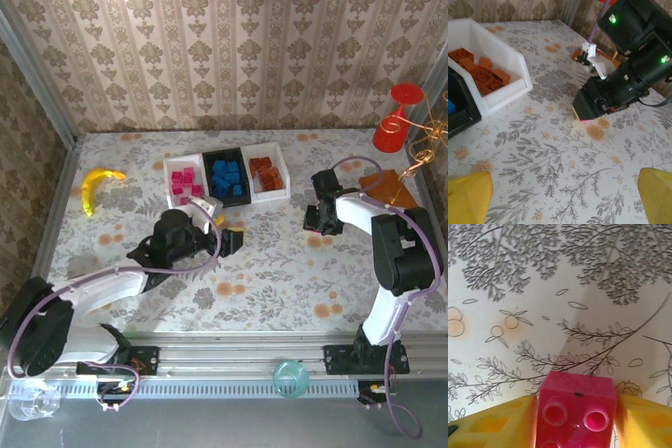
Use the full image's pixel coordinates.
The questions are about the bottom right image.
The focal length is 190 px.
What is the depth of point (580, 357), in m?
0.09
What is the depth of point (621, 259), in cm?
8.4
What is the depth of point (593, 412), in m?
0.07
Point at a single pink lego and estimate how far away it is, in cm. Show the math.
Pixel: (578, 402)
Endpoints: (538, 409), (614, 413)
Size in pixels = √((614 - 538)² + (413 - 409)²) = 76 px
True size ≈ 3.0 cm
Distance = focal length × true size / size in pixels = 190 × 3.0 / 76 = 7.5 cm
